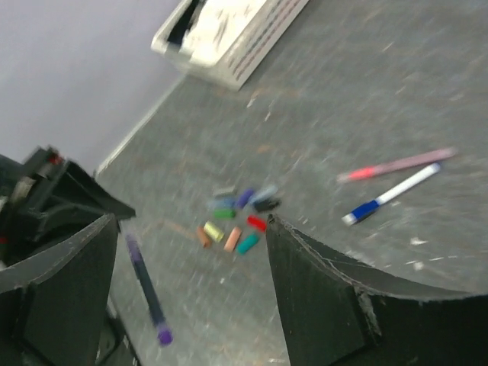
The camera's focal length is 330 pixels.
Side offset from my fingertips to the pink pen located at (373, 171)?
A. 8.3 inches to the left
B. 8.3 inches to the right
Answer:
B
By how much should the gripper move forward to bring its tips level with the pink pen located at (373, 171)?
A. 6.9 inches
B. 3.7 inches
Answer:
A
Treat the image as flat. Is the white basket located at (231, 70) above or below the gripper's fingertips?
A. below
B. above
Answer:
B
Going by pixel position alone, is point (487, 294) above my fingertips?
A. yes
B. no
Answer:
B
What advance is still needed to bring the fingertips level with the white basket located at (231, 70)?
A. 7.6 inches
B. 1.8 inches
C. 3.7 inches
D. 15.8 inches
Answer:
D
